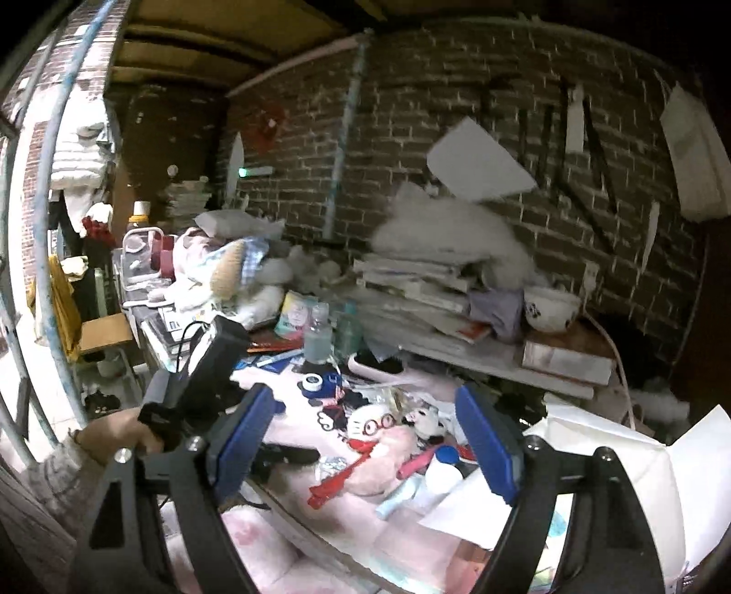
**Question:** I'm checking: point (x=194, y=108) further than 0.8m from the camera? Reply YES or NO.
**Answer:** YES.

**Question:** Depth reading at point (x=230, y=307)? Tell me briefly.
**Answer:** Along the camera's viewing axis, point (x=230, y=307) is 0.483m out.

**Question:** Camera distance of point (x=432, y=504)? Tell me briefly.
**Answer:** The depth of point (x=432, y=504) is 0.227m.

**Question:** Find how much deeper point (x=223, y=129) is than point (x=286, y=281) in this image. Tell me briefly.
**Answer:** Depth-wise, point (x=223, y=129) exceeds point (x=286, y=281) by 0.771m.

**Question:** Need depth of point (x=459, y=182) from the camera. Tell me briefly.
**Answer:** From the viewpoint of this photo, point (x=459, y=182) is 0.697m away.

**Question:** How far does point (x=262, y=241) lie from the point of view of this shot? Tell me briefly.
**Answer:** In camera coordinates, point (x=262, y=241) has a depth of 0.526m.

